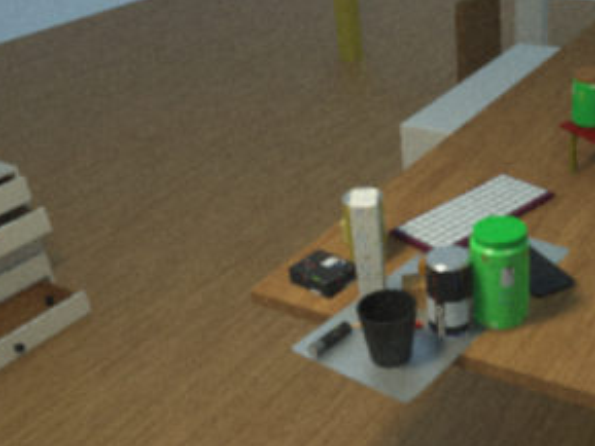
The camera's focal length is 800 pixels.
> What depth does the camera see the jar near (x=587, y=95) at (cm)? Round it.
143
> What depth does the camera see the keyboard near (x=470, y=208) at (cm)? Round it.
142
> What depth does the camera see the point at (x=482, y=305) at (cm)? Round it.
112
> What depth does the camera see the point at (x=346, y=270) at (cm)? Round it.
127
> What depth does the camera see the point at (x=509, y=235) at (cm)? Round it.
107
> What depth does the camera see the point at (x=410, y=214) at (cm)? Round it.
147
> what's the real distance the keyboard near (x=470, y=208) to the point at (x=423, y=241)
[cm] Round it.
14
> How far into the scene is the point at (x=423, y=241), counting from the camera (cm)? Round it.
135
